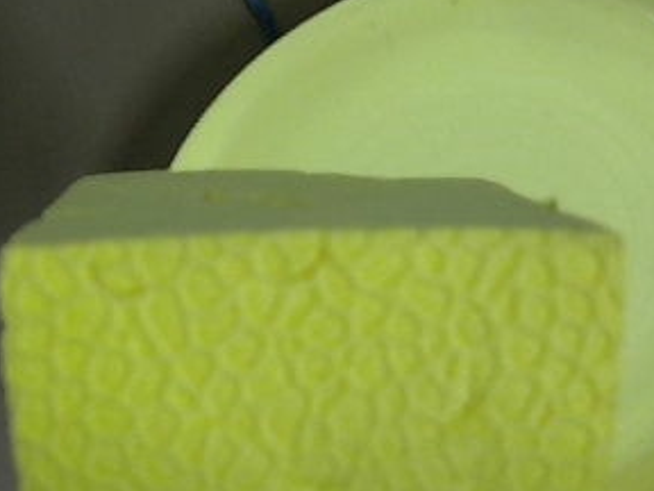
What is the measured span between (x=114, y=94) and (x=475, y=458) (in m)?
0.18

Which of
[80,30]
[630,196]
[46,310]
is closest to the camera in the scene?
[46,310]

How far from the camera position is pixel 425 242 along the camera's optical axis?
0.348ft

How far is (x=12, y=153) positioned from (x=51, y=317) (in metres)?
0.18

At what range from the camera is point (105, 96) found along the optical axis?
0.27 m

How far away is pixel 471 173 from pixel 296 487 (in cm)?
18.5

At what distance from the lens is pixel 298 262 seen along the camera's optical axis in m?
0.11

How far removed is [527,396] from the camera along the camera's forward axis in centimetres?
11.2

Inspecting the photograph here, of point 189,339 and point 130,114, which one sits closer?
point 189,339

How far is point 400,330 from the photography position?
0.11m

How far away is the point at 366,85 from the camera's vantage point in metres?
0.27

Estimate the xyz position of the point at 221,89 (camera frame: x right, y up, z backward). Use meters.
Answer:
(-0.028, 0.041, -0.273)

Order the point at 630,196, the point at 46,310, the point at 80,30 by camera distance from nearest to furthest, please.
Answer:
the point at 46,310 → the point at 80,30 → the point at 630,196

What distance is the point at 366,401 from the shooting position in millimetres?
111

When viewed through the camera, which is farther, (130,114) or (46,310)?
(130,114)

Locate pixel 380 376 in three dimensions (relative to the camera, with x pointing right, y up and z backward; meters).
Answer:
(0.005, -0.013, -0.110)

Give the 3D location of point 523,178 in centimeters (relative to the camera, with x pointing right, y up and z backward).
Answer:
(5.3, 1.8, -29.1)

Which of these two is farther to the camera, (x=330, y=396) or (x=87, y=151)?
(x=87, y=151)

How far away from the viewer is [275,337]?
10.8 centimetres

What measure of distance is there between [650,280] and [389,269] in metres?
0.22

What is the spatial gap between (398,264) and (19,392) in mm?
41

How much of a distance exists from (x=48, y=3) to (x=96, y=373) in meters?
0.17

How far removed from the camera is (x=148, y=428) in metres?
0.11
